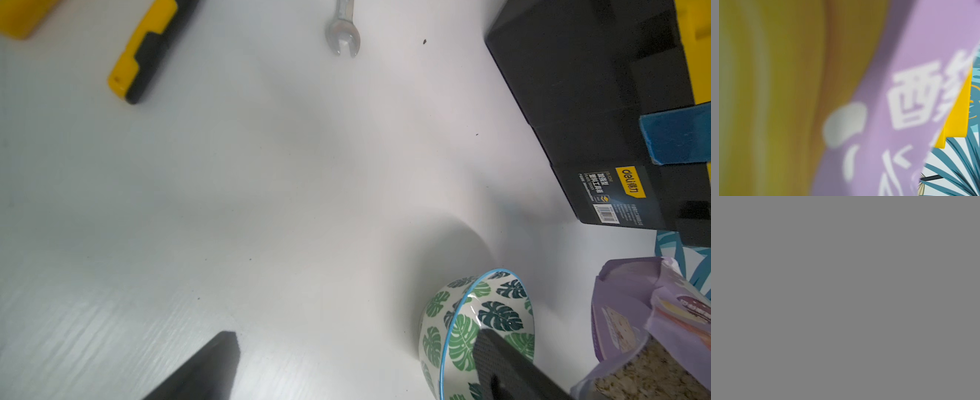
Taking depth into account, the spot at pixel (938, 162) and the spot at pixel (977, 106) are 20 cm apart.
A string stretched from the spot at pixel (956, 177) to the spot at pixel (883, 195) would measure 63 cm.
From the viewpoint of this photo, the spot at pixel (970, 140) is 52 cm away.
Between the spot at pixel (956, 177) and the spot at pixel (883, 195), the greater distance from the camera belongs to the spot at pixel (956, 177).
